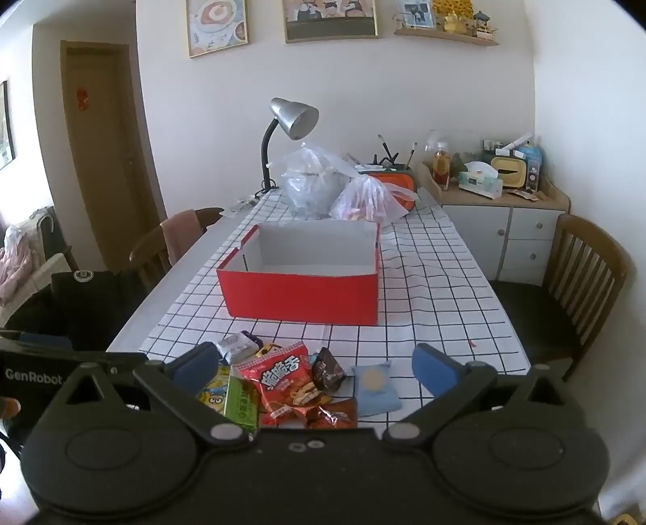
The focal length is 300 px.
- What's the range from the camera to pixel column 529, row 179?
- Approx. 97.3 cm
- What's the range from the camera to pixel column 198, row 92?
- Approx. 108.0 cm
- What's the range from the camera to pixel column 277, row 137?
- Approx. 119.3 cm
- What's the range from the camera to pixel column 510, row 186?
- Approx. 101.2 cm
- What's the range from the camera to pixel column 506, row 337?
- Approx. 43.3 cm
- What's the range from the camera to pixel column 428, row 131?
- Approx. 109.8 cm
